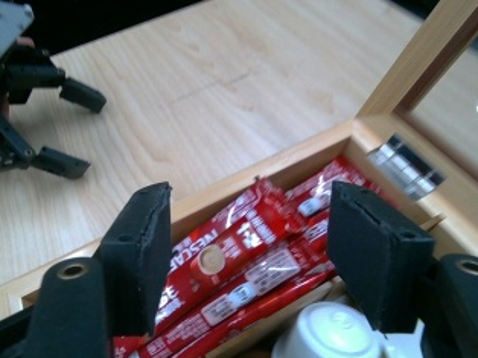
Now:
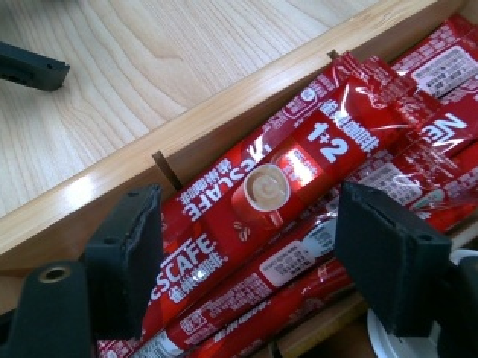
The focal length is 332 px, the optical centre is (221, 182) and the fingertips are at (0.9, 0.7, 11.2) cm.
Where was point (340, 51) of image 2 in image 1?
[262, 176]
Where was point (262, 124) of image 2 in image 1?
[213, 217]
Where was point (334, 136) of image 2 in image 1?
[252, 232]
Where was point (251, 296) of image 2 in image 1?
[195, 330]
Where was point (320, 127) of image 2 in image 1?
[245, 225]
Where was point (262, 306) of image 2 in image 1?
[202, 337]
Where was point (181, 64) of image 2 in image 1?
[172, 166]
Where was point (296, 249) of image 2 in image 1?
[224, 300]
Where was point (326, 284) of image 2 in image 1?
[243, 321]
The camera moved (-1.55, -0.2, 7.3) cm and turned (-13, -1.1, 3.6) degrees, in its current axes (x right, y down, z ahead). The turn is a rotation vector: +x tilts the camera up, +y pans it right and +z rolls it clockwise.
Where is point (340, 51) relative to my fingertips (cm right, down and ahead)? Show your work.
In image 1: (262, 176)
Lens distortion: small
Without the rotation = (262, 176) rotated by (13, 1.1, -3.6) degrees = (267, 96)
Disparity in x = 267 − 340 = -73 px
Pixels from centre = 267 − 221 = 46 px
Depth = (focal length × move right − pixels from centre × move ahead) / disparity = (332 × (-1.55) − 46 × 7.3) / (-73) = (-514.6 − 335.8) / (-73) = -850.4 / (-73) = 11.6 cm
Right of the camera = (x − centre x) × depth / focal length = (340 − 221) × 11.6 / 332 = 4.2 cm
Down from the camera = (y − centre y) × depth / focal length = (51 − 182) × 11.6 / 332 = -4.6 cm
From the fingertips = (right, down, depth) − fingertips = (4.2, -4.6, 11.6) − (0.9, 0.7, 11.2) = (3.3, -5.3, 0.4) cm
Would closing now pinch that exact spot? no
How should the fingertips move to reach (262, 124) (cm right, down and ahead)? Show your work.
In image 1: (213, 217)
Lens distortion: small
Without the rotation = (213, 217) rotated by (13, 1.1, -3.6) degrees = (219, 142)
Disparity in x = 219 − 262 = -43 px
Pixels from centre = 219 − 221 = -2 px
Depth = (focal length × move right − pixels from centre × move ahead) / disparity = (332 × (-1.55) − (-2) × 7.3) / (-43) = (-514.6 − (-14.6)) / (-43) = -500 / (-43) = 11.6 cm
Right of the camera = (x − centre x) × depth / focal length = (262 − 221) × 11.6 / 332 = 1.4 cm
Down from the camera = (y − centre y) × depth / focal length = (124 − 182) × 11.6 / 332 = -2.0 cm
From the fingertips = (right, down, depth) − fingertips = (1.4, -2.0, 11.6) − (0.9, 0.7, 11.2) = (0.5, -2.7, 0.4) cm
Would closing now pinch that exact spot? no
